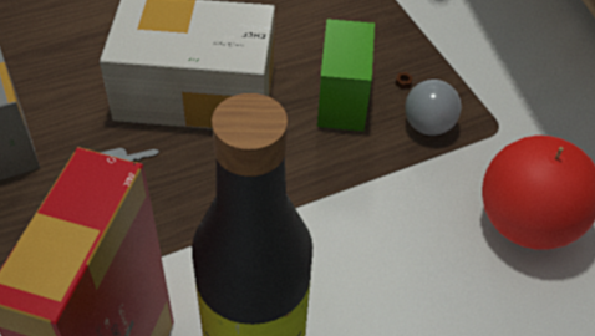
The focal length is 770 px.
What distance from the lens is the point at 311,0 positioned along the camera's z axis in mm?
713

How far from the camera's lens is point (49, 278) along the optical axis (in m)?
0.334

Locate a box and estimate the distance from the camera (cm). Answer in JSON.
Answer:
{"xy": [184, 57], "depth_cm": 56.6}

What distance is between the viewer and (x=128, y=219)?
375 millimetres

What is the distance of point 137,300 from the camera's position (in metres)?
0.419

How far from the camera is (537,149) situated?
514mm

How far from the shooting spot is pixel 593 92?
0.650 m

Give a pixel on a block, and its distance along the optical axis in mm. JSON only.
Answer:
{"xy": [346, 75], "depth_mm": 573}

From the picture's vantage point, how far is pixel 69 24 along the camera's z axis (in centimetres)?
68.2

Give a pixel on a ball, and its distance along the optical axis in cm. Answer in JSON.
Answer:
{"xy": [432, 107], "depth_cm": 58.2}
